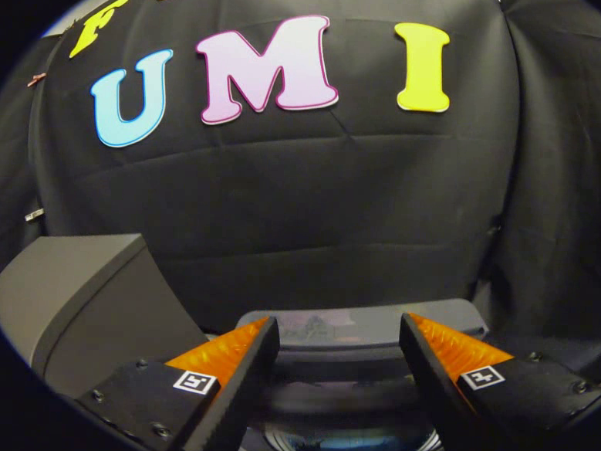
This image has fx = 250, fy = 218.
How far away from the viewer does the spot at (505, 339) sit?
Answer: 59.1 cm
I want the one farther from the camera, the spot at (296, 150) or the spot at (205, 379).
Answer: The spot at (296, 150)
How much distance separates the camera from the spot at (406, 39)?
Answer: 43.9 cm
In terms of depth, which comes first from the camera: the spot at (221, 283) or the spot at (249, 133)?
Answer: The spot at (249, 133)
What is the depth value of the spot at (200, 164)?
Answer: 63.6 cm
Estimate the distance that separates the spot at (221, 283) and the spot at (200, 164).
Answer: 44.1 cm
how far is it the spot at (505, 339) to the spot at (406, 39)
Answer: 115.7 cm
